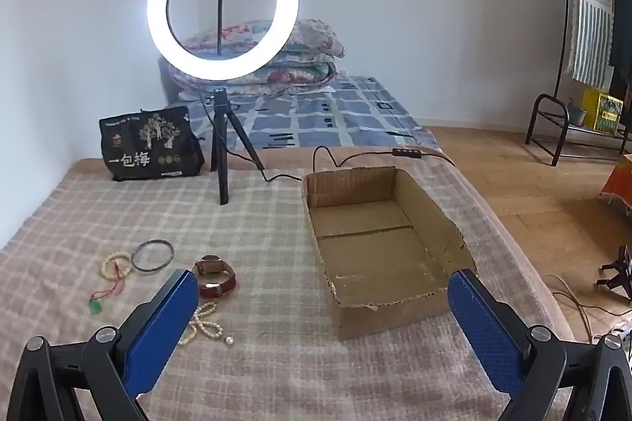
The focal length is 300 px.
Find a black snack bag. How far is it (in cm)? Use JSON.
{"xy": [148, 144], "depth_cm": 54.6}
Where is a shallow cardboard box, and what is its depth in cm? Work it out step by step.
Pixel: (389, 248)
Edges: (320, 258), (456, 227)
Size in the image = √((456 - 320)² + (258 - 227)²) = 139 px
Real size ≈ 18.5 cm
Depth = focal length · real size / size in the image = 300 · 18.5 / 139 = 39.9 cm
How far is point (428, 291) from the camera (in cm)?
32.8
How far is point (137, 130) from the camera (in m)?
0.534
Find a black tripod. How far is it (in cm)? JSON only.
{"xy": [223, 111], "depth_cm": 50.2}
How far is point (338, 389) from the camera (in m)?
0.237
